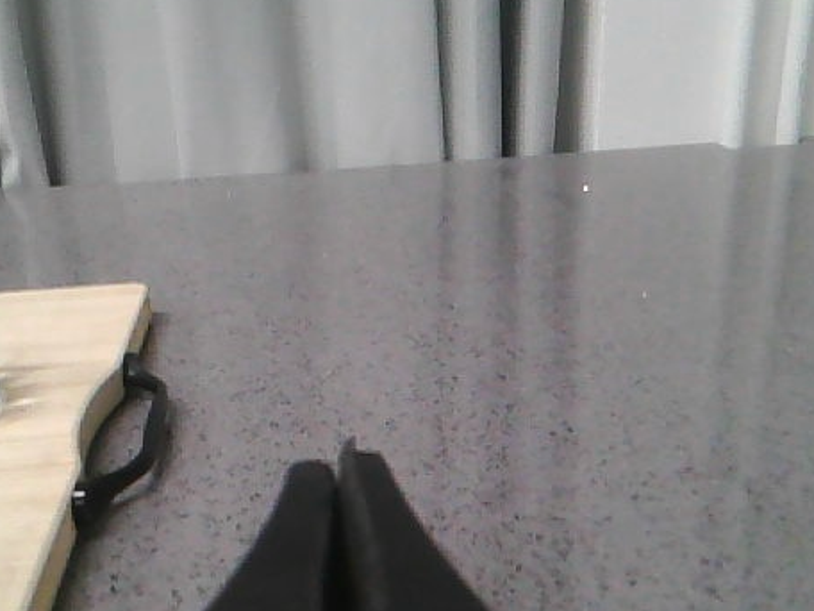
Question: how far are the fingertips from the black loop handle in inches? Leave out the unit.
Answer: 9.7

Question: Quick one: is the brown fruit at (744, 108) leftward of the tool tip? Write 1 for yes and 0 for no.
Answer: Not in frame.

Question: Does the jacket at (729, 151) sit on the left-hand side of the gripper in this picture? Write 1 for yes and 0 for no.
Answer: Not in this picture.

